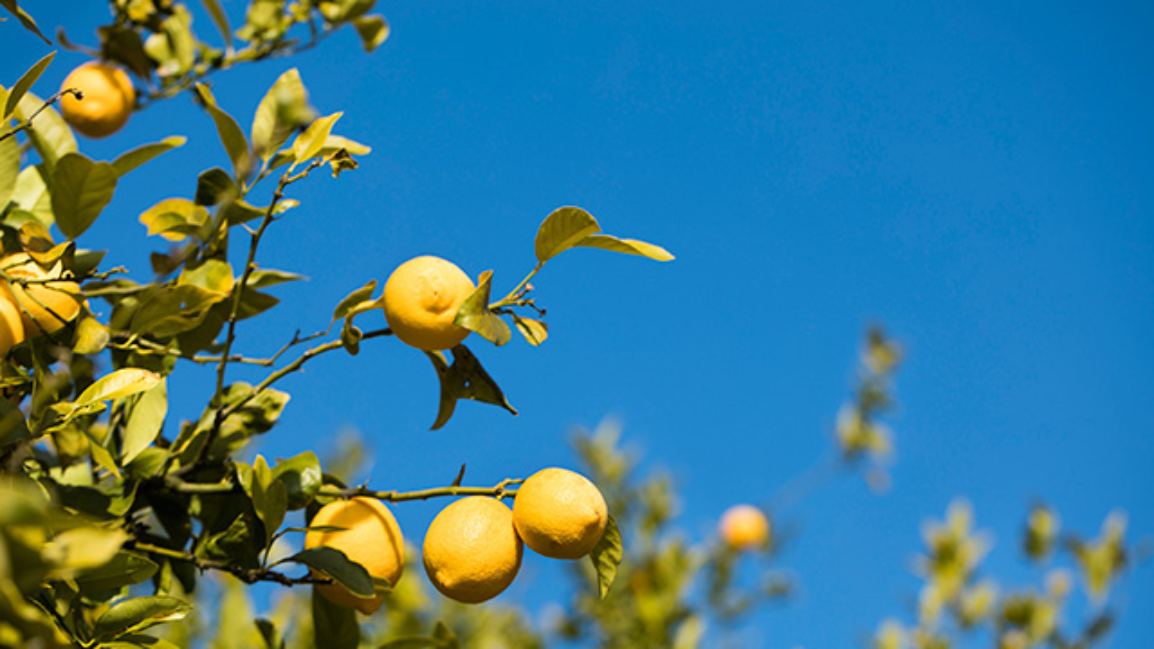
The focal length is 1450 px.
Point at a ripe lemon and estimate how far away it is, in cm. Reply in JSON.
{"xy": [359, 545], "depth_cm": 99.0}
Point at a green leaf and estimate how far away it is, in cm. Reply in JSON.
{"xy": [139, 615], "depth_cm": 85.3}
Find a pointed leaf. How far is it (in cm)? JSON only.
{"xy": [626, 246], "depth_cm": 96.8}
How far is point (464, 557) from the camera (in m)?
0.972
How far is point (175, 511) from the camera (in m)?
1.072
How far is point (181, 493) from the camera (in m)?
1.053
